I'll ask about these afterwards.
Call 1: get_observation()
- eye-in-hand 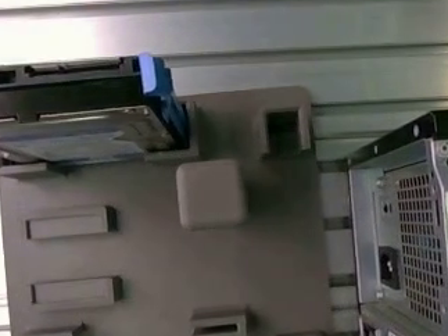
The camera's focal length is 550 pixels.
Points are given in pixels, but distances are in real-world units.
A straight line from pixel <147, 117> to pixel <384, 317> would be 18.3 cm long.
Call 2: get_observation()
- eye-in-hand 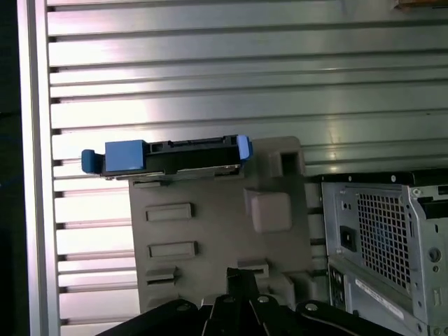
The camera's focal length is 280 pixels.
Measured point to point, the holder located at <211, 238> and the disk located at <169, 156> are 17.3 cm apart.
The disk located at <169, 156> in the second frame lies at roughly 19.6 cm from the camera.
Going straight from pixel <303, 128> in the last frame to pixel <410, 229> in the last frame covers 19.4 cm.
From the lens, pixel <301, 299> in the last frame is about 31.7 cm away.
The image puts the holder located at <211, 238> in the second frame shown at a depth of 34.0 cm.
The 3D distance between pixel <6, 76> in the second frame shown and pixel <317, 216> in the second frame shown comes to 135.0 cm.
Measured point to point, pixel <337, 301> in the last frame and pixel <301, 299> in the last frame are 4.2 cm apart.
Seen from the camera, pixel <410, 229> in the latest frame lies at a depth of 18.8 cm.
